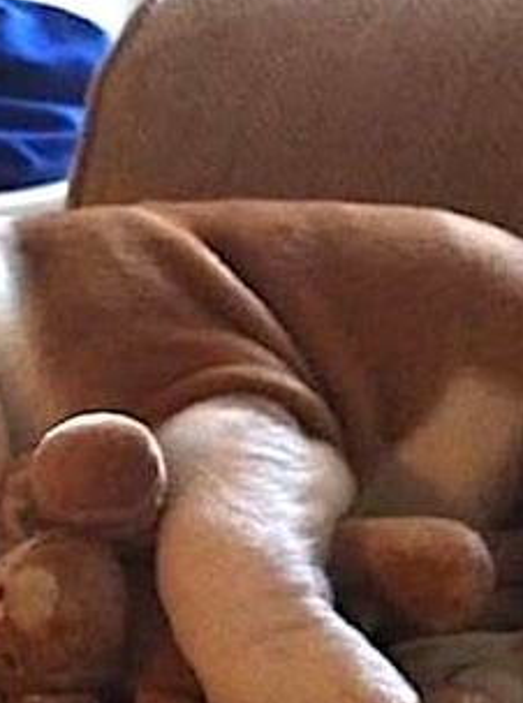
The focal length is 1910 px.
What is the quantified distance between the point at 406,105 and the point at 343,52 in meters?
0.06

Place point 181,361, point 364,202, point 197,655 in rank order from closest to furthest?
point 197,655 → point 181,361 → point 364,202

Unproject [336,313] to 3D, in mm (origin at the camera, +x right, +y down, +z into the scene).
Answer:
(43, -22, 1092)

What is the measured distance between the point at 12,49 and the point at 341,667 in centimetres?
135

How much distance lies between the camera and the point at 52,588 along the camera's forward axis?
2.90 feet

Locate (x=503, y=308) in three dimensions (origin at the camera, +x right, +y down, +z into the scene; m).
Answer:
(0.14, -0.02, 1.08)

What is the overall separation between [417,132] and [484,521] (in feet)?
0.97

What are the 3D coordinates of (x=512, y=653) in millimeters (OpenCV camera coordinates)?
(124, 149, 954)

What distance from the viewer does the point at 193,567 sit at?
0.89m

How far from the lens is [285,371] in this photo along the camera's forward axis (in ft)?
3.44

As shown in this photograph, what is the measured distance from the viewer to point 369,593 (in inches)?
37.3

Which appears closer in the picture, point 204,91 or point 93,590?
point 93,590

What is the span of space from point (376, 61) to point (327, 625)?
53 centimetres

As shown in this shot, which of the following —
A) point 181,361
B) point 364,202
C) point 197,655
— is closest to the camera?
point 197,655

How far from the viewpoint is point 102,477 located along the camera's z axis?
2.94 ft

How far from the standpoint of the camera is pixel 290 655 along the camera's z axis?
33.0 inches

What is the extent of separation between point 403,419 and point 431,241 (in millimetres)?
110

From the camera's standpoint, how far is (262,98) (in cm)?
130

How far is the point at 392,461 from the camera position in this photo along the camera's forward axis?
1072mm

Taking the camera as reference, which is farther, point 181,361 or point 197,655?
point 181,361

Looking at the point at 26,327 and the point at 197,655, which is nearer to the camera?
the point at 197,655

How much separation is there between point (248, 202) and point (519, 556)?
0.28 meters

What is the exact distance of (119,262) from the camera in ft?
3.53
